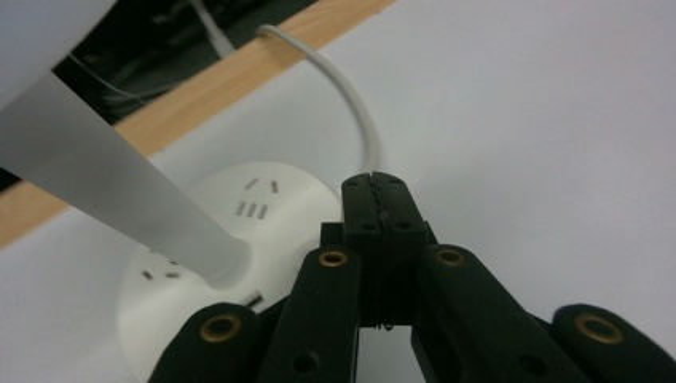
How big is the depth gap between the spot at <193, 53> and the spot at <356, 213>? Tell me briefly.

Depth difference is 1450mm.

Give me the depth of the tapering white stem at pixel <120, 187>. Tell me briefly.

Maybe 97mm.

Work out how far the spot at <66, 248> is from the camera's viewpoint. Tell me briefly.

Around 231mm.

